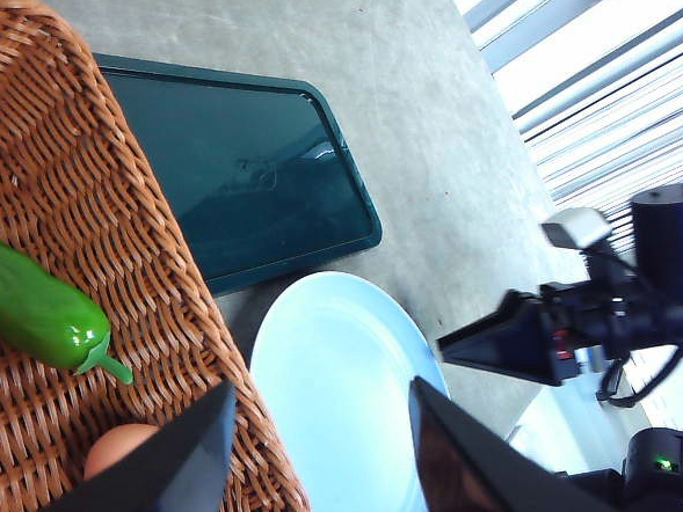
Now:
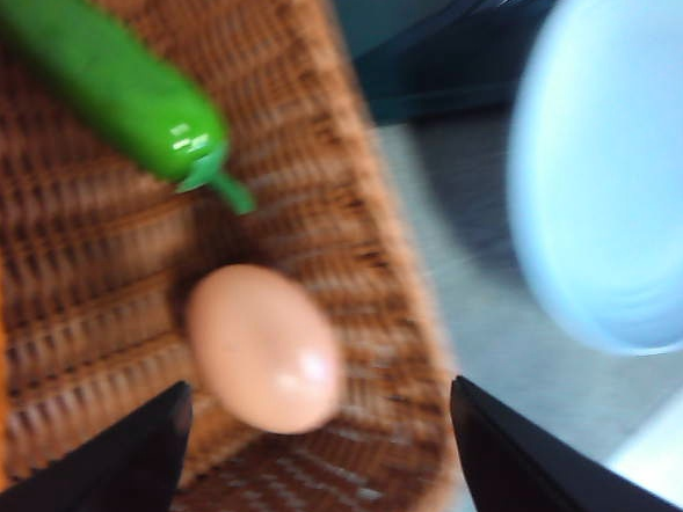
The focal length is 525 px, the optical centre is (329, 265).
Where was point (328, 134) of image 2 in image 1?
[192, 314]
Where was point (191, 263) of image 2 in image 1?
[84, 430]
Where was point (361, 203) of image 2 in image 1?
[220, 359]
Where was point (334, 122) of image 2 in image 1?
[195, 305]
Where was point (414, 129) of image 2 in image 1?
[257, 291]
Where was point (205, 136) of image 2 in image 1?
[96, 329]
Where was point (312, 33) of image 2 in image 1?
[173, 247]
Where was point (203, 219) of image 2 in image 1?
[92, 391]
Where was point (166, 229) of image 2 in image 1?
[61, 405]
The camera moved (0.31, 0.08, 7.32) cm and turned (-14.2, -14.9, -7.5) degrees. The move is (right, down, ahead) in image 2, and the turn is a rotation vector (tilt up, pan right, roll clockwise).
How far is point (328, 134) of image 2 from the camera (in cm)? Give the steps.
In image 1: (192, 314)
Lens distortion: small
Without the rotation = (192, 314) rotated by (14.2, 14.9, 7.5) degrees = (335, 174)
Parallax in y = 174 − 134 = 40 px
Pixels from centre = 174 − 265 = -91 px
Depth = (focal length × move down − pixels from centre × move ahead) / parallax = (525 × 0.08 − (-91) × 7.32) / 40 = (42 − (-666.12)) / 40 = 708.12 / 40 = 17.7 cm
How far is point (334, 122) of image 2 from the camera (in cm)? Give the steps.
In image 1: (195, 305)
Lens distortion: small
Without the rotation = (195, 305) rotated by (14.2, 14.9, 7.5) degrees = (338, 166)
Parallax in y = 166 − 122 = 44 px
Pixels from centre = 166 − 265 = -99 px
Depth = (focal length × move down − pixels from centre × move ahead) / parallax = (525 × 0.08 − (-99) × 7.32) / 44 = (42 − (-724.68)) / 44 = 766.68 / 44 = 17.4 cm
